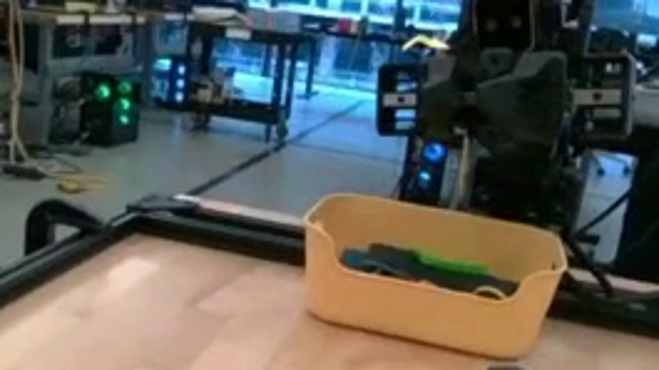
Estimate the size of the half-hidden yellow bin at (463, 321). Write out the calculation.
Physical size ≈ 18.5 cm
Edge pixels: (306, 252), (551, 299)
Apparent size = √((551 − 306)² + (299 − 252)²) = 249 px
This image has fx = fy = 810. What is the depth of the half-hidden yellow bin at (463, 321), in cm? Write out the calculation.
Distance from the camera = focal length × physical size ÷ apparent size = 810 × 18.5 ÷ 249 = 60.2 cm
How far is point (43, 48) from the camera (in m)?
4.794
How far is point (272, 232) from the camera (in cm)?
82.4
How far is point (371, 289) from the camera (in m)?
0.620
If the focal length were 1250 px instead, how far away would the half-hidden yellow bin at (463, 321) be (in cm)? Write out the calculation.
Distance from the camera = focal length × physical size ÷ apparent size = 1250 × 18.5 ÷ 249 = 92.9 cm
